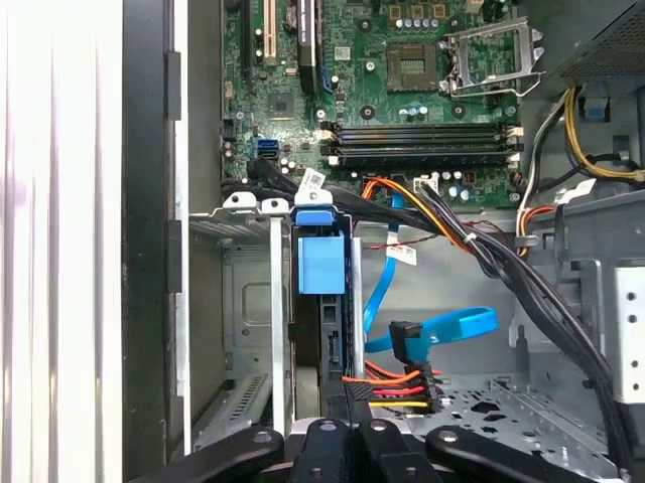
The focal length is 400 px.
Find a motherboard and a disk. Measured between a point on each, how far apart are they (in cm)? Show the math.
Motherboard: at (403, 90), depth ≈ 32.9 cm
Disk: at (323, 267), depth ≈ 18.4 cm
Difference across the image ≈ 15.4 cm
Depth difference = 32.9 − 18.4 = 14.5 cm
Straight-line distance = √(difference across the image² + depth difference²) = √(15.4² + 14.5²) = 21.2 cm
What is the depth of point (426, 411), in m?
0.190
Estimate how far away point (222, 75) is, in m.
0.331
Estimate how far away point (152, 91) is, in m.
0.171
